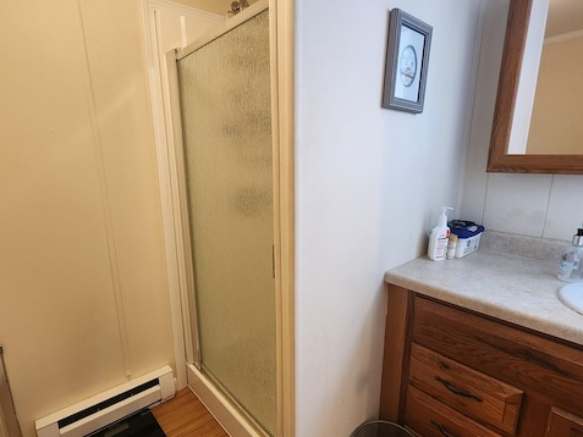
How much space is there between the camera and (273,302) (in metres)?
1.14

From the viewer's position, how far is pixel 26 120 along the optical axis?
1142mm

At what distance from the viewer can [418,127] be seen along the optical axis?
1167 mm

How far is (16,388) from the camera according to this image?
47.3 inches

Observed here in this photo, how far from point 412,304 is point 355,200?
0.44m

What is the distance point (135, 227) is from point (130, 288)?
1.01 feet

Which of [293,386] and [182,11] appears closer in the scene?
[293,386]

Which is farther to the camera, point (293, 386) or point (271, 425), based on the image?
point (271, 425)

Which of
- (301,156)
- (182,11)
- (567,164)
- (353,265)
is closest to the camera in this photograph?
(301,156)

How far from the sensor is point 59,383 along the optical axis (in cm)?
131

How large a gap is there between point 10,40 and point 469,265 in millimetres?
1861

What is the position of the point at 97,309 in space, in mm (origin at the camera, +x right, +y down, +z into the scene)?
(-918, 431, 1390)

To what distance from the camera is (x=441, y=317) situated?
104cm

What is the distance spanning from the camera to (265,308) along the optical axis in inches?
46.8

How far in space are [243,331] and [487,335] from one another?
89 cm

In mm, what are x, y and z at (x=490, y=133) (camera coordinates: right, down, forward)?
(800, -338, 1388)

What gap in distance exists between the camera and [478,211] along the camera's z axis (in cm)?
146

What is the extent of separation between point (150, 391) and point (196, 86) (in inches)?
59.8

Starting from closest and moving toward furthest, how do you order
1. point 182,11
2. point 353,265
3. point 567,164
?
point 353,265 → point 567,164 → point 182,11

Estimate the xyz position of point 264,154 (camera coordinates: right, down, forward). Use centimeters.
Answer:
(-10, -21, 109)

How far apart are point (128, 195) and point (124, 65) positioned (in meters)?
0.56

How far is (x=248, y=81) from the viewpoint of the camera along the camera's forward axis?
1.09 metres
